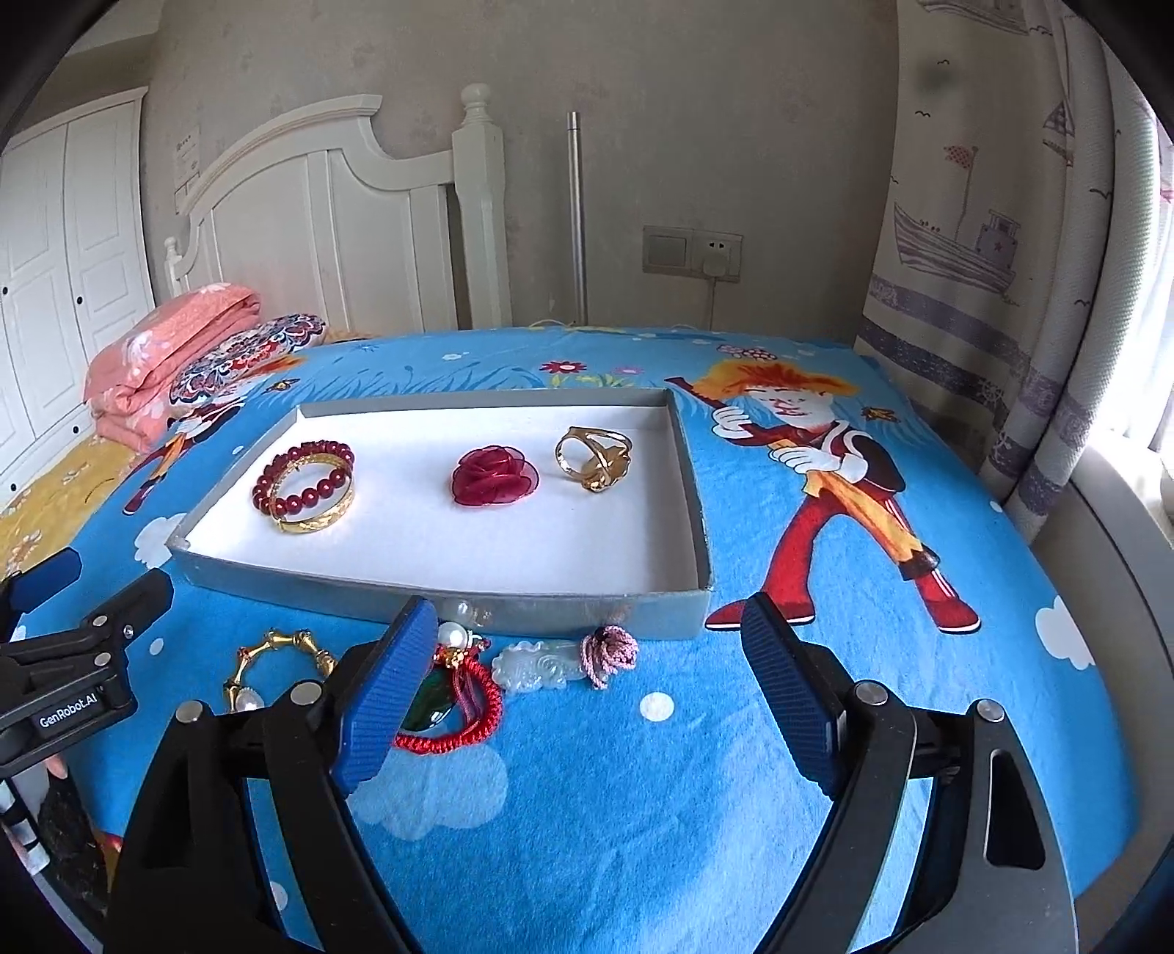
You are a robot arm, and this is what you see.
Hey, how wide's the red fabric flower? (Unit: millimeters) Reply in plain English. Close to 33 millimetres.
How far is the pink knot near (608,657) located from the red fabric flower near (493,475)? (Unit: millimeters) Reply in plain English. Estimated: 119 millimetres.
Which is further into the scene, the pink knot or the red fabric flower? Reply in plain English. It would be the red fabric flower.
